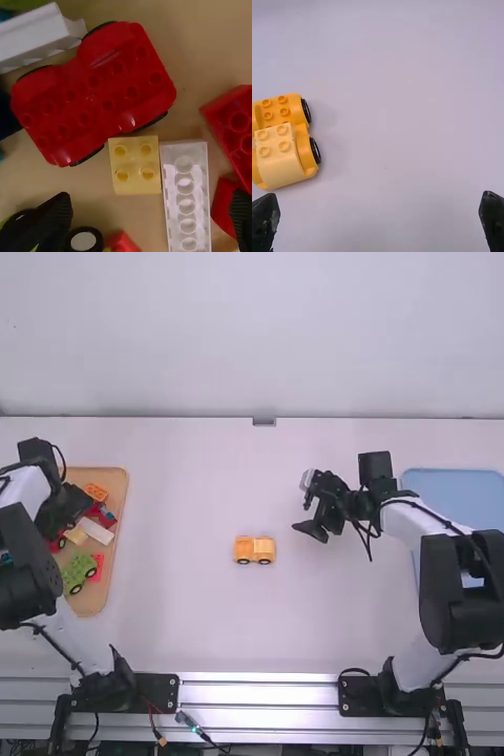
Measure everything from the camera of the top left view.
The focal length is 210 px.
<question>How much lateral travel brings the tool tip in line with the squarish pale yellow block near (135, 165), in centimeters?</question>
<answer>About 1.0 centimeters left.</answer>
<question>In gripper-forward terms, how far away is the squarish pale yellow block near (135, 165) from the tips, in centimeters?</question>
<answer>Something like 3.9 centimeters.</answer>
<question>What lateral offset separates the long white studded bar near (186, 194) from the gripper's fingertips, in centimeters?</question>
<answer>It's 2.4 centimeters right.</answer>
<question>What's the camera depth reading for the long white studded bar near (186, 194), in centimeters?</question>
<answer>The camera is 14.1 centimeters from the long white studded bar near (186, 194).</answer>
